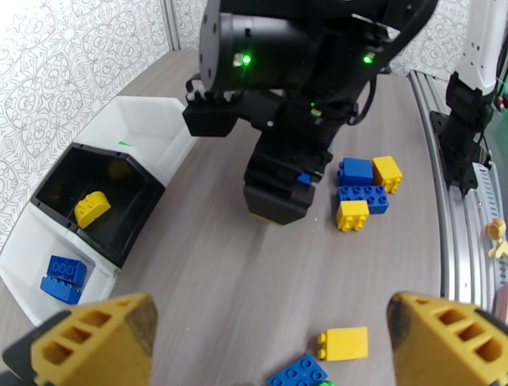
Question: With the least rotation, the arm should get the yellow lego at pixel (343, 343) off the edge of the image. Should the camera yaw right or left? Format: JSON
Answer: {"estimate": "left"}

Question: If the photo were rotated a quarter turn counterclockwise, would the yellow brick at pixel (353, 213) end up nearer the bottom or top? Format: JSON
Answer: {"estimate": "top"}

